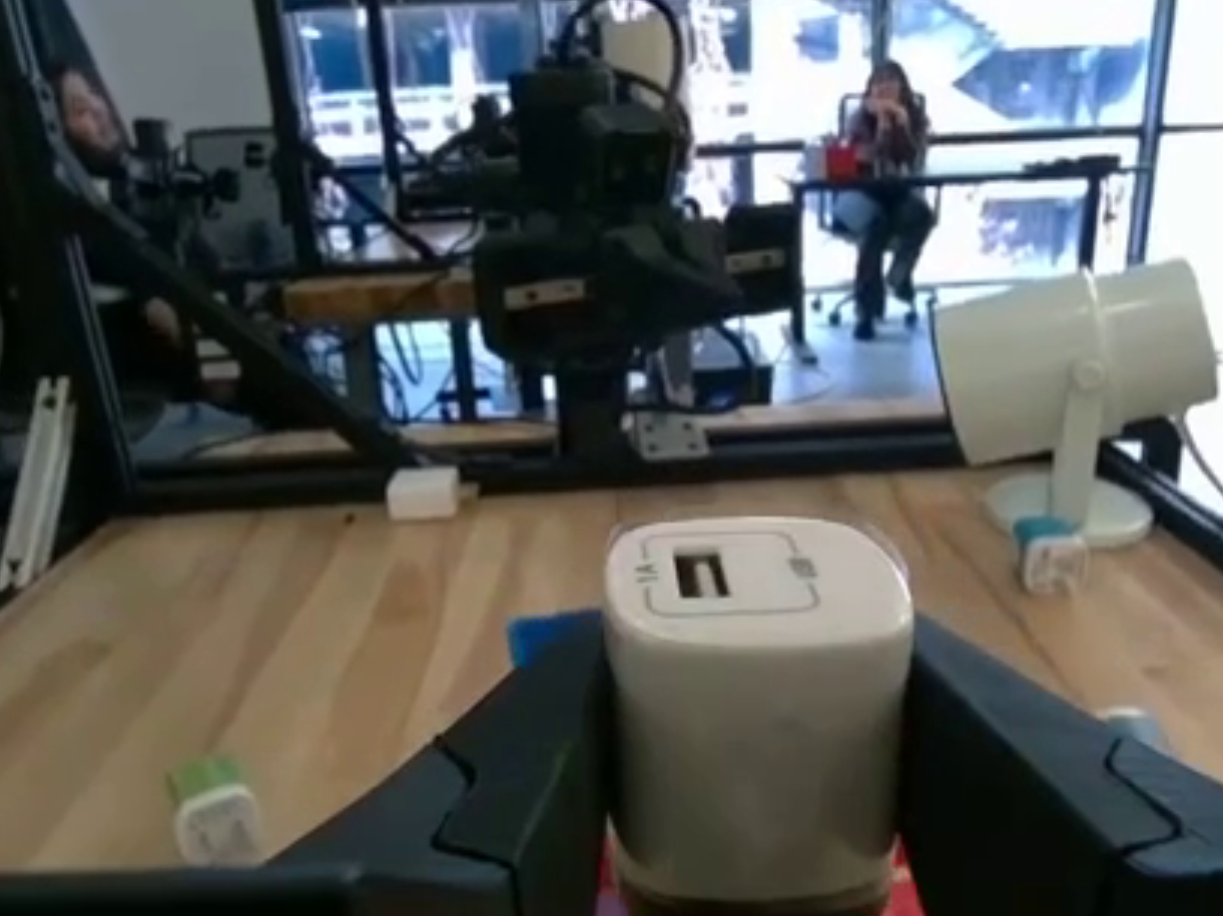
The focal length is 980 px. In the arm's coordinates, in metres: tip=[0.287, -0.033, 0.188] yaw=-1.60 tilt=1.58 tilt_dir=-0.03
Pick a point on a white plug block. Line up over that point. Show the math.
White plug block: pixel (758, 707)
Where the gripper would land: (765, 667)
Gap right in the image ≈ -0.002 m
Gap up in the image ≈ -0.018 m
Image right, in the arm's axes = (cos(yaw), sin(yaw)) = (cos(-1.60), sin(-1.60)) = (-0.029, -1.000)
Image up, in the arm's axes = (-sin(yaw), cos(yaw)) = (1.000, -0.029)
Move = gap right * image right + gap up * image up = -0.002 * (-0.029, -1.000) + (-0.018) * (1.000, -0.029) = (-0.018, 0.003) m
New position = tip + move = (0.287, -0.033) + (-0.018, 0.003) = (0.269, -0.030) m
Length of the move = sqrt((-0.018)^2 + 0.003^2) = 0.018 m
Lined up to begin with (within 0.02 m)? 0.018 < 0.02, so yes
